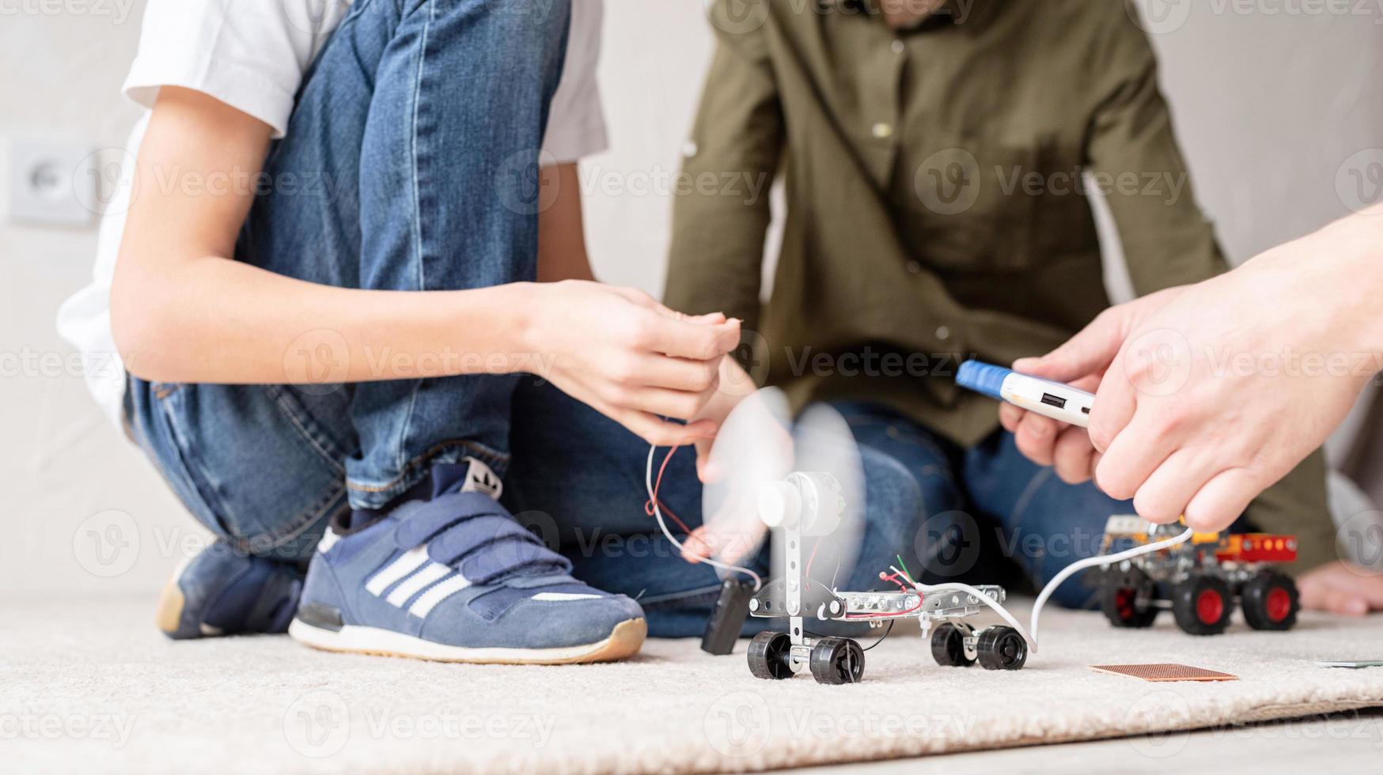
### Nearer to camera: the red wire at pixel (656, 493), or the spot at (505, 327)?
It's the spot at (505, 327).

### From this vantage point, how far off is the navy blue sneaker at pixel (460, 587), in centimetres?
I'd say 101.5 cm.

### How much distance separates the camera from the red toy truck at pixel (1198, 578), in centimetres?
I'd say 123.2 cm.

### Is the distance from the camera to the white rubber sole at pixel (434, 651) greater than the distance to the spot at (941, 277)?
no

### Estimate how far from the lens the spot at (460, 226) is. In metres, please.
The depth is 1.087 m.

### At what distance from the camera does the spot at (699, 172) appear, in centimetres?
That's 159.6 cm.

